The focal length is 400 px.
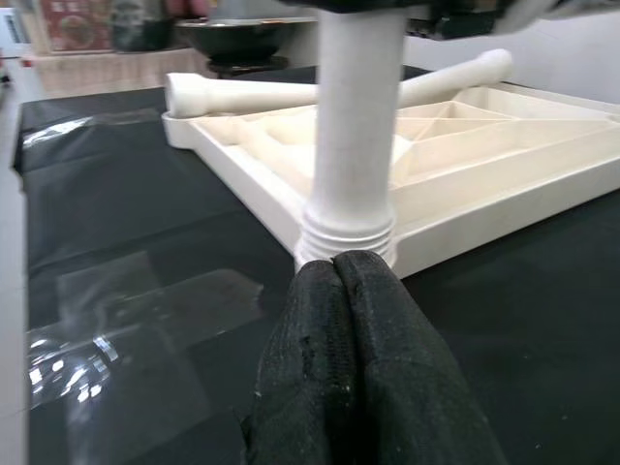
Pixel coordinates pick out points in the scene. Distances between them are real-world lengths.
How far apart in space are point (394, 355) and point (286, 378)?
17 millimetres

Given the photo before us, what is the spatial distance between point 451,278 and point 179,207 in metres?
0.224

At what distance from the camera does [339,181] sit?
7.36 inches

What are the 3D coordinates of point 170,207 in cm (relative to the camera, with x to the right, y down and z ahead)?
(-12.2, -2.1, 33.7)

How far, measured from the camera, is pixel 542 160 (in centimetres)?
31.6

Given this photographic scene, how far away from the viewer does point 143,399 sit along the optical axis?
182 mm

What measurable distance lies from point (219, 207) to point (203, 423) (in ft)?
0.647

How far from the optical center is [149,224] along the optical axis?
1.030ft

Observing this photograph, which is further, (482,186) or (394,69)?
(482,186)

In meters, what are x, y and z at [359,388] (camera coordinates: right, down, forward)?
(0.007, 0.024, 0.061)

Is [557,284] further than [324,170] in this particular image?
Yes

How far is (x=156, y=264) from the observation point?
270 mm

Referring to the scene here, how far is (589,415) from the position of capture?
17.9 centimetres

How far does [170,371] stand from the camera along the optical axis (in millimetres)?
195

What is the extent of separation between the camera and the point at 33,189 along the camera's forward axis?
369 millimetres

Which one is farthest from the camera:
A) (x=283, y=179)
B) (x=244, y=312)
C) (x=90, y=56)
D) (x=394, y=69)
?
(x=90, y=56)

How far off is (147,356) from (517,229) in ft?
0.893

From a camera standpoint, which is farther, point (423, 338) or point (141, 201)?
point (141, 201)

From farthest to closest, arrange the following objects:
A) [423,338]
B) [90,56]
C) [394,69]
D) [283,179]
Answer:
[90,56] → [283,179] → [394,69] → [423,338]

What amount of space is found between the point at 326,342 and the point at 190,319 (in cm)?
18.0

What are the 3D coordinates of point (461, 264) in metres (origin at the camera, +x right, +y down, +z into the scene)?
(0.100, 0.022, 0.269)

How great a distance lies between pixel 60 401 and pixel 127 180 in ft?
0.807

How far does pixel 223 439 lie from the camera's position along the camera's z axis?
166 millimetres
